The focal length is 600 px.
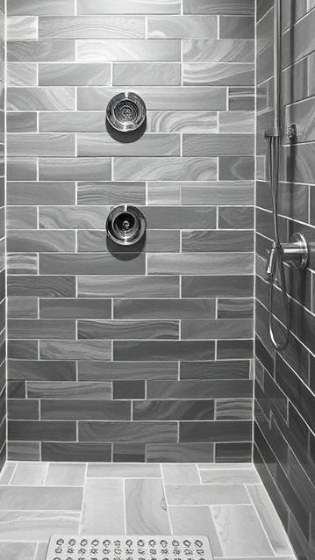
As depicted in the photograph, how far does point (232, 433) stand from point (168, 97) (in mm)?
1443

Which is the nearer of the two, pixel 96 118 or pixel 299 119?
pixel 299 119

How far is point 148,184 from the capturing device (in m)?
2.45

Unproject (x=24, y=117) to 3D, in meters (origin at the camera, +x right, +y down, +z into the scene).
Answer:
(-0.55, -0.67, 2.38)

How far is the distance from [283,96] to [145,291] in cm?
97

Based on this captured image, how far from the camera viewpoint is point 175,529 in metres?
2.17

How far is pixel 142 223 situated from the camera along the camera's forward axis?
2.46 metres

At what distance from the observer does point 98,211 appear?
2459 mm

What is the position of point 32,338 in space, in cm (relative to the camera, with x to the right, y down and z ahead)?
(-53, 24, 254)

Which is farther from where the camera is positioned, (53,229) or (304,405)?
(53,229)

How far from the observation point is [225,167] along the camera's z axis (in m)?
2.46

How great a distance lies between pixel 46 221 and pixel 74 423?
0.86 metres

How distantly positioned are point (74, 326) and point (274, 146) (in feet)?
3.67

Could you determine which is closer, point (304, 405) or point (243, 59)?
point (304, 405)

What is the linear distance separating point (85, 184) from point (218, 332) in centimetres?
84

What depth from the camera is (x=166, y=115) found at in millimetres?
2409

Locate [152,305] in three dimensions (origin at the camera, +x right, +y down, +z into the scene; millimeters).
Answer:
(-23, 101, 2535)

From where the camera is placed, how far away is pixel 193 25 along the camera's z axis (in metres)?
2.36

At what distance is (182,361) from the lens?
258cm

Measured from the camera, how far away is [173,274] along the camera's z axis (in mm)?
2518

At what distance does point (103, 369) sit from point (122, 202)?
2.34ft
